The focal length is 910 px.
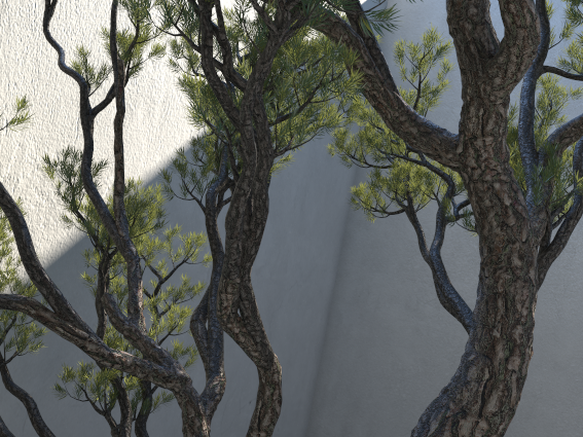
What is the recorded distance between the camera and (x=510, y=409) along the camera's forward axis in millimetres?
1728

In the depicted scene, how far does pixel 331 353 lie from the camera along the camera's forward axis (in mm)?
5091

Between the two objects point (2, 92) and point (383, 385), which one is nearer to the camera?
point (2, 92)

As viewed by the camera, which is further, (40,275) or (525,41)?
(40,275)

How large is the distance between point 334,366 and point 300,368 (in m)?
0.25

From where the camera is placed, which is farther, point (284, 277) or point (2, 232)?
point (284, 277)

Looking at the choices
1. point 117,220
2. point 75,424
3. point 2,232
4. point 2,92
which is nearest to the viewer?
point 117,220

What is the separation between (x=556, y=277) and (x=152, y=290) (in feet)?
6.91

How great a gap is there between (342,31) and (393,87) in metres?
0.16

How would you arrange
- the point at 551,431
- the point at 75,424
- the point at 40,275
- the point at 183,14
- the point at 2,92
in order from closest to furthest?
1. the point at 183,14
2. the point at 40,275
3. the point at 2,92
4. the point at 75,424
5. the point at 551,431

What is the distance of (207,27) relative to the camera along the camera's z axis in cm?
146

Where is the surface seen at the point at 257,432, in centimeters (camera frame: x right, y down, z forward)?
(-7, 44, 185)

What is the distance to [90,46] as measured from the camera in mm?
3187

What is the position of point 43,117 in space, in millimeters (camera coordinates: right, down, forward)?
(-809, -328, 3039)

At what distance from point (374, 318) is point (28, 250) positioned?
11.0 ft

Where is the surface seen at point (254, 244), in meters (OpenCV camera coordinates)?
(-0.07, 0.05, 1.62)

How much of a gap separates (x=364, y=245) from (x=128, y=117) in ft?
6.67

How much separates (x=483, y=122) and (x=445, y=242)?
3.13m

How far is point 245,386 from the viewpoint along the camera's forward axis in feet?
14.5

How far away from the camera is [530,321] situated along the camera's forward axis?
178 cm

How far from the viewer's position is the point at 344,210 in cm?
512

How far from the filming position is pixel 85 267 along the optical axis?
130 inches

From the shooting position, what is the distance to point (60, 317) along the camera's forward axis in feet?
6.10
